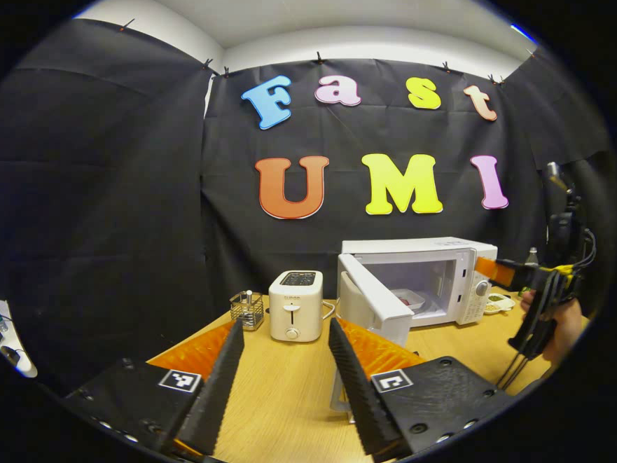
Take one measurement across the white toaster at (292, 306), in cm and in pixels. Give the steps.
True size ≈ 10.8 cm
Opposite edges: (269, 306), (321, 306)
Size in pixels = 321 - 269 = 52 px
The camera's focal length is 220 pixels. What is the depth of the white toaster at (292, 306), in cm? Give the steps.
Distance from the camera = focal length × true size / size in pixels = 220 × 10.8 / 52 = 45.7 cm
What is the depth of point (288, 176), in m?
0.867
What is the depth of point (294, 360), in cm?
36.6
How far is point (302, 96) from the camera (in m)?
0.870
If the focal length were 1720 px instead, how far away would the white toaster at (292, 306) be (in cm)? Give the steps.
Distance from the camera = focal length × true size / size in pixels = 1720 × 10.8 / 52 = 357.2 cm
